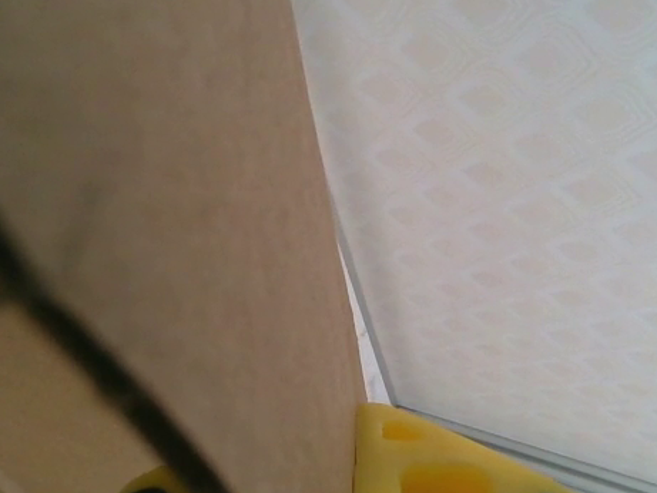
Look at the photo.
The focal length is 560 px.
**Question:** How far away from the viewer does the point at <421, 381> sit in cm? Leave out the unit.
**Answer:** 72.8

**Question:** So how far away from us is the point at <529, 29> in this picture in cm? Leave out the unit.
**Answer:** 30.1

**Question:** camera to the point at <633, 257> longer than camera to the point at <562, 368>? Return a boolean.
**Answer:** False

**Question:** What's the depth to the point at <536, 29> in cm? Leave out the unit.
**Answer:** 29.9

